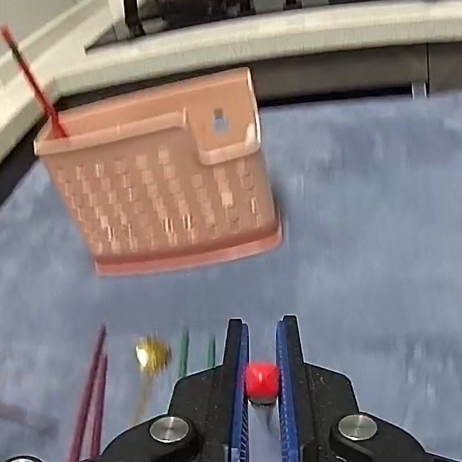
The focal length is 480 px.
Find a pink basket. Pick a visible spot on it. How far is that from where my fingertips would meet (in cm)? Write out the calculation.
Where the fingertips would meet: at (268, 349), depth: about 12.9 cm
Pink basket: at (159, 176), depth: about 38.3 cm
Ahead = object depth - fingertip depth = 38.3 - 12.9 = 25.4 cm
Right of the fingertips: about -8.6 cm
Down from the fingertips: about -6.9 cm
Total distance = sqrt(ahead^2 + right^2 + down^2) = sqrt(25.4^2 + (-8.6)^2 + (-6.9)^2) = 27.7 cm
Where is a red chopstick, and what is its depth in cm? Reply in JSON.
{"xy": [50, 113], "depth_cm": 40.2}
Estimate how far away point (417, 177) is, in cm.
47.4
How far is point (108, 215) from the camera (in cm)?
41.1
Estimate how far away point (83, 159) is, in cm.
37.2
